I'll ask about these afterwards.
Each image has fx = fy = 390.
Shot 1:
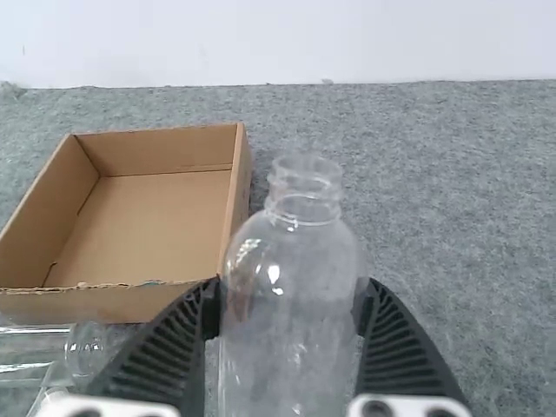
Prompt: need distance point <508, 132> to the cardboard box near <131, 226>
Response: Looks like 34.3 centimeters.

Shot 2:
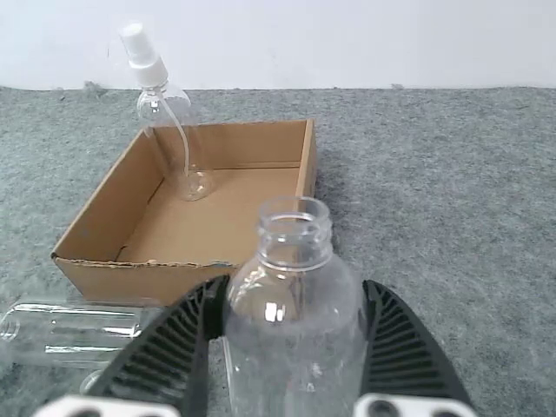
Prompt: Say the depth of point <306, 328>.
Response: Looks like 10.9 centimeters.

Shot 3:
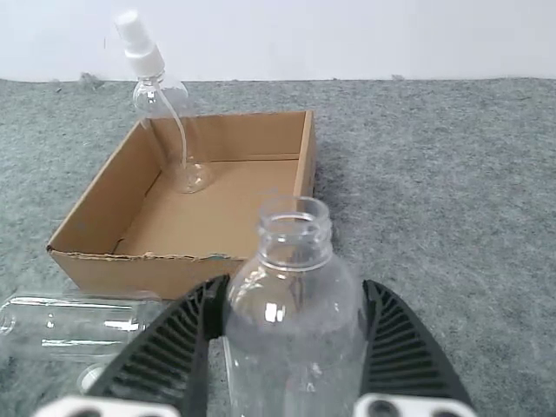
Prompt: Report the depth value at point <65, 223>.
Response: Maybe 25.7 centimeters.

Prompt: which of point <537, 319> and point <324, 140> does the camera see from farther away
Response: It's point <324, 140>.

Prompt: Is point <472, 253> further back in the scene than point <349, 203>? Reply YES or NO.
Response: NO

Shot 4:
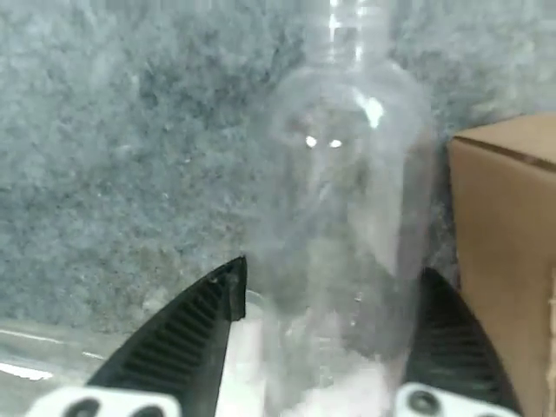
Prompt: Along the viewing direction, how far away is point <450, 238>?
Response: Somewhere near 13.3 centimeters.

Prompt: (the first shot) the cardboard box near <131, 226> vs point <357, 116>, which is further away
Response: That's point <357, 116>.

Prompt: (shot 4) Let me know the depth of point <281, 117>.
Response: Roughly 12.0 centimeters.

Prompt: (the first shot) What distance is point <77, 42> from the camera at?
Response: It's about 45.4 centimeters away.

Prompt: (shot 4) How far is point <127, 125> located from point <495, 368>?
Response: 11.6 centimeters

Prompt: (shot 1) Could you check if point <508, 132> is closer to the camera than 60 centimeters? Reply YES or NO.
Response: YES

